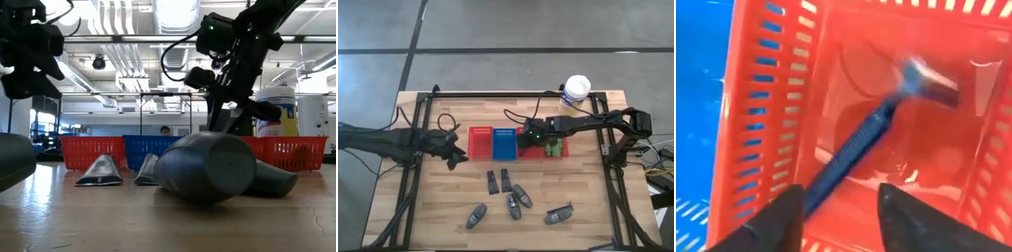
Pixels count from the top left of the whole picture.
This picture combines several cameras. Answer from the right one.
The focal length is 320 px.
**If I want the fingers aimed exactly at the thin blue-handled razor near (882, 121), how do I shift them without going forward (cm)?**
right by 2.1 and up by 1.4

